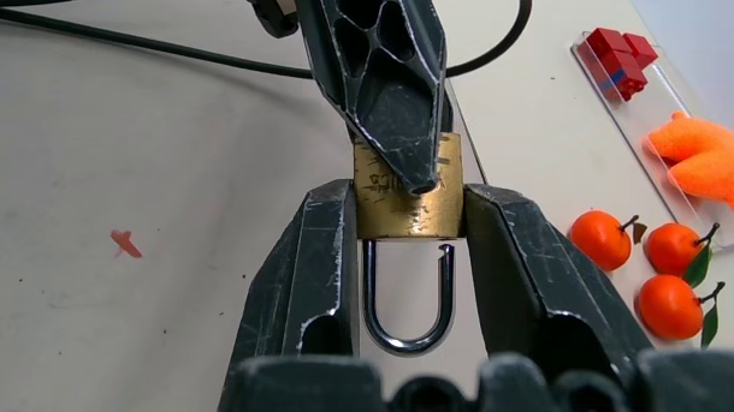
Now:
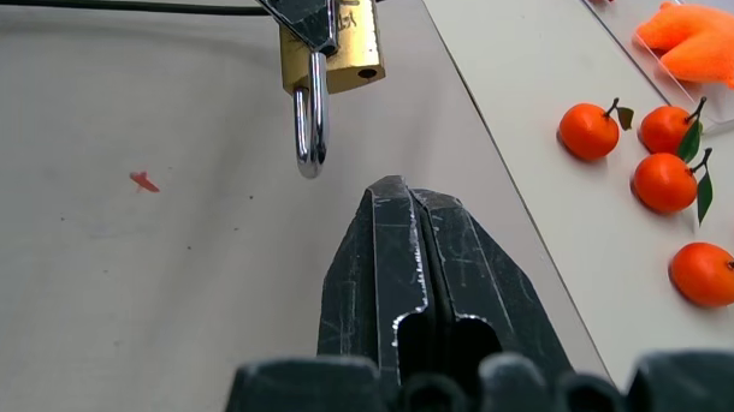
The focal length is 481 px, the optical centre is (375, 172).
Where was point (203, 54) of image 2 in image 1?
[215, 103]
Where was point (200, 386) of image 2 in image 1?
out of view
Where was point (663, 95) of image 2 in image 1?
[668, 206]
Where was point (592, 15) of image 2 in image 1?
[607, 113]
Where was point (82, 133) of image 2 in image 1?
[65, 178]
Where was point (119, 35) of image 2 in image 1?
[127, 69]
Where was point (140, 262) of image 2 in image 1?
[104, 345]
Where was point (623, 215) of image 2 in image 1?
hidden
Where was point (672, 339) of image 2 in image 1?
out of view
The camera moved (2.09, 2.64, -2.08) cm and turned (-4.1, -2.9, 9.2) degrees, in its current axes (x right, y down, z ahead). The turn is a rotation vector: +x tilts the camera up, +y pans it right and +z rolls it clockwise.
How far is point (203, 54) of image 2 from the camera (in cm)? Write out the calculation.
Match in image 1: (215, 103)
Lens distortion: small
With the camera's turn undone = (215, 103) rotated by (4.1, 2.9, -9.2) degrees = (228, 94)
Shift in y = 94 - 54 = 40 px
Pixels from centre = 94 - 172 = -78 px
Depth = (focal length · move down - pixels from centre · move ahead) / shift = (481 · 2.64 - (-78) · (-2.08)) / 40 = (1269.84 - 162.24) / 40 = 1107.6 / 40 = 27.7 cm
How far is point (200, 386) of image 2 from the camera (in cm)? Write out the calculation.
Match in image 1: out of view, so can't triangulate
Depth by eye ≈ 18.7 cm
